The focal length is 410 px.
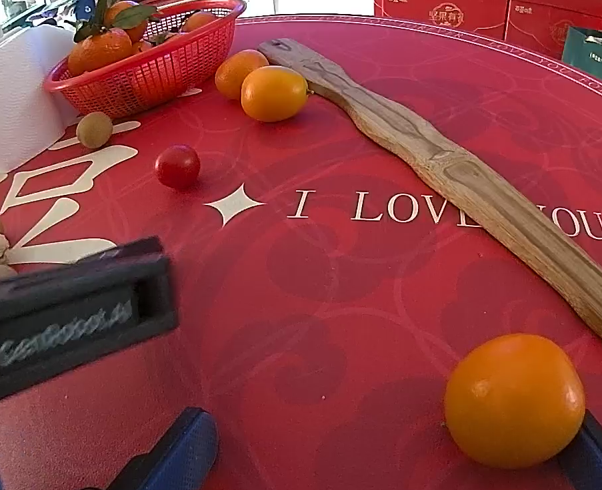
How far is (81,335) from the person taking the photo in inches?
3.44

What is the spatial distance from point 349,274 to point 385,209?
0.037m

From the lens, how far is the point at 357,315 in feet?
0.442

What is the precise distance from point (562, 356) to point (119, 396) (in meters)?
0.138

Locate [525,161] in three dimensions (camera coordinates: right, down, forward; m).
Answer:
(0.110, -0.045, 0.181)

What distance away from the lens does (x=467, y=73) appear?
26.1cm

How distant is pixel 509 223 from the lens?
142 mm

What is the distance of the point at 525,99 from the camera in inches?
8.97

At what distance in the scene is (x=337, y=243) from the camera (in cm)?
15.9

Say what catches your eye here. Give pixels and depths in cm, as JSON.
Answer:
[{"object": "long wooden back scratcher", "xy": [517, 232], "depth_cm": 13.9}, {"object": "orange", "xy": [515, 400], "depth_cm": 7.6}]

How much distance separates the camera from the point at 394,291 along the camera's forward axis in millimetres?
139

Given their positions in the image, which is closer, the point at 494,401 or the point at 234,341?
the point at 494,401

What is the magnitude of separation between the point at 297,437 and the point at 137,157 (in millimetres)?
194

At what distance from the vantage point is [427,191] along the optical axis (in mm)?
173

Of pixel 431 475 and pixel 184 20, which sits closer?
pixel 431 475

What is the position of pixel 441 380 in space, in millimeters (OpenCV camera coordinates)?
(41, 40, 113)

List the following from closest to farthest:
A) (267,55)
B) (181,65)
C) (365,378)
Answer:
(365,378), (181,65), (267,55)

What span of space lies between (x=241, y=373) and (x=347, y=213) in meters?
0.079
